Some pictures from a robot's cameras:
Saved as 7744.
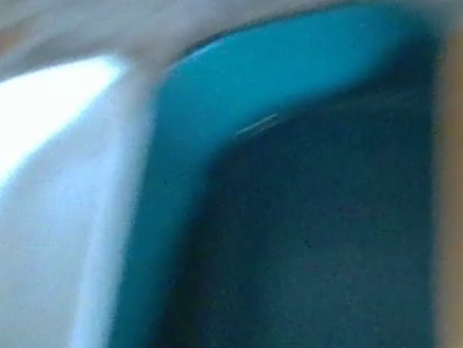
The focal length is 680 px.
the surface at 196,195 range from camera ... 36.4 centimetres
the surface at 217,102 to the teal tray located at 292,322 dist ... 11.9 centimetres
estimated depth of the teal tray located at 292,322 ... 32.0 centimetres
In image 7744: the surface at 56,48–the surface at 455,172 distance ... 36.1 centimetres
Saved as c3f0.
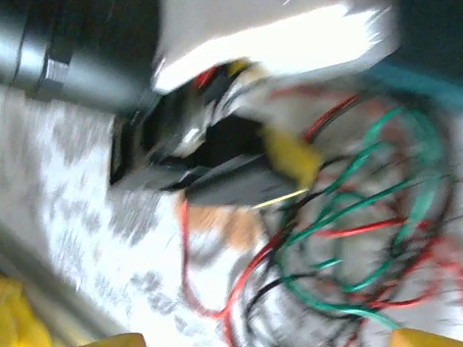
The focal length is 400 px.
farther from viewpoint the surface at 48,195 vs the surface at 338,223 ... the surface at 48,195
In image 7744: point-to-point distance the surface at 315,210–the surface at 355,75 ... 6.9 centimetres
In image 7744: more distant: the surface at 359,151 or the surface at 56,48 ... the surface at 56,48
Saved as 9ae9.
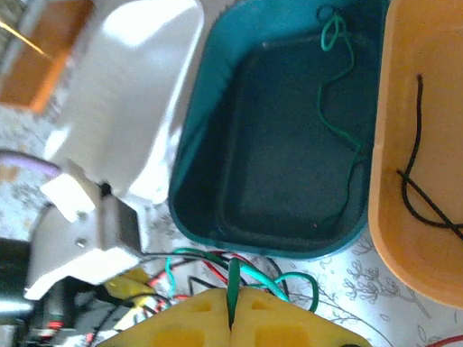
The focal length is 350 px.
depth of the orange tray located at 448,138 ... 27.4 centimetres
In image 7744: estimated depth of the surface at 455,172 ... 23.2 centimetres
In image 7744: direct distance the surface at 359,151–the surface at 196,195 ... 8.7 centimetres
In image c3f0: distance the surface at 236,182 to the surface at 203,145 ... 2.1 centimetres
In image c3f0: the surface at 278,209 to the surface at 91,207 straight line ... 16.8 centimetres
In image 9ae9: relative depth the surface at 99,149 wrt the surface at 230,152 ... 8.3 centimetres
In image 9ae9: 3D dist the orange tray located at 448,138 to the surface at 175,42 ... 33.0 centimetres
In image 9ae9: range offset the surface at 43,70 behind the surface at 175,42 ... 10.4 centimetres
